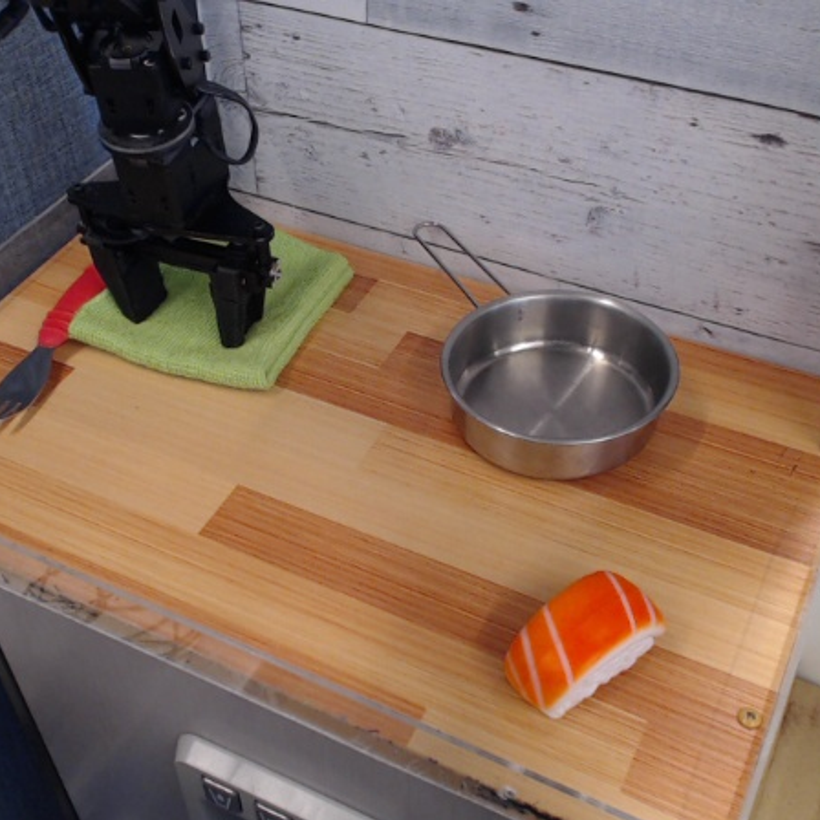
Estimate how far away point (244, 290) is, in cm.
49.4
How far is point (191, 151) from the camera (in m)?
0.469
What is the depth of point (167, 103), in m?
0.438
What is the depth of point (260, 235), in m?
0.477
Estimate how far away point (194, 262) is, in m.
0.502
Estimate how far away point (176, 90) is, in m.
0.445
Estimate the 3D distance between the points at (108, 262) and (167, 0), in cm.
13.9
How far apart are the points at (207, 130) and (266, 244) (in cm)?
5.5
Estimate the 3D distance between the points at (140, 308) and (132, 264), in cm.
2.3
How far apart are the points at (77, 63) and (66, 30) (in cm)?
1.5
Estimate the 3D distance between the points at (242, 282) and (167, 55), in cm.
10.0
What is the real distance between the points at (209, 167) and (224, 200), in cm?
1.6
